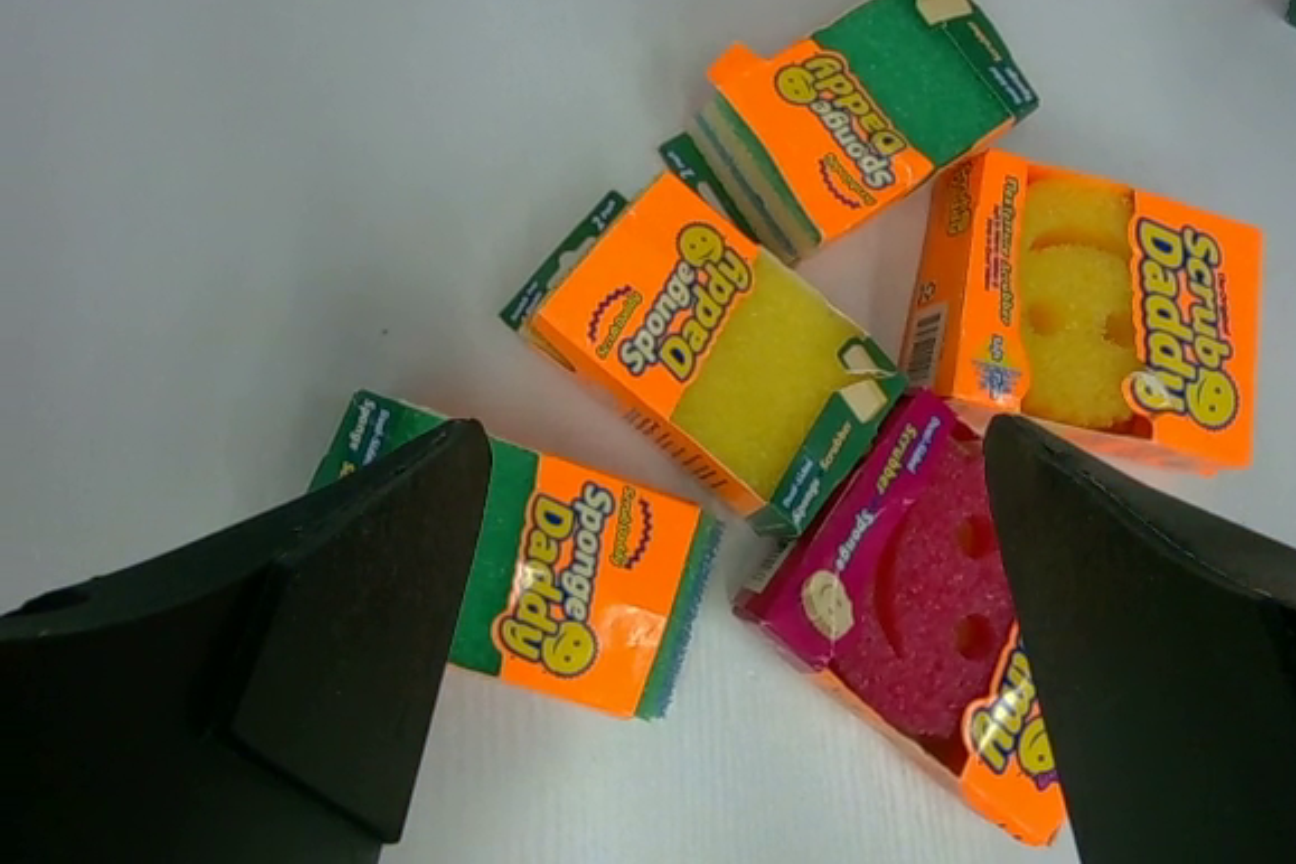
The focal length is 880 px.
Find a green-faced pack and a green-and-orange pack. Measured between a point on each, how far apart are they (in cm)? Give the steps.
Green-faced pack: pixel (862, 104), depth: about 32.6 cm
Green-and-orange pack: pixel (562, 562), depth: about 27.1 cm
Gap across the image: about 18.6 cm
Depth gap = 32.6 - 27.1 = 5.5 cm
Distance = sqrt(gap across the image^2 + depth gap^2) = sqrt(18.6^2 + 5.5^2) = 19.4 cm
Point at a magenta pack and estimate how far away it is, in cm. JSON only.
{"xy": [941, 607], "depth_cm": 30.7}
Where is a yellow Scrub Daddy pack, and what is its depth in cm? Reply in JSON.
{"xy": [1086, 305], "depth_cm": 34.5}
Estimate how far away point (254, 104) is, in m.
0.32
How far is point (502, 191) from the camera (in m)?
0.34
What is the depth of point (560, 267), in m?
0.34
